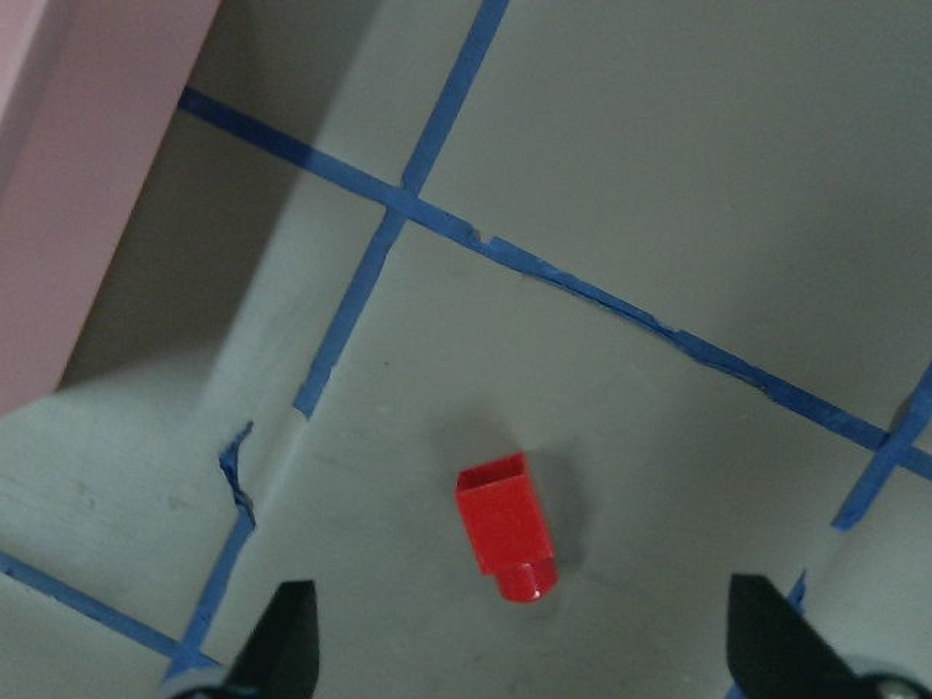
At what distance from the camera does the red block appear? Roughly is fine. Roughly 270 millimeters
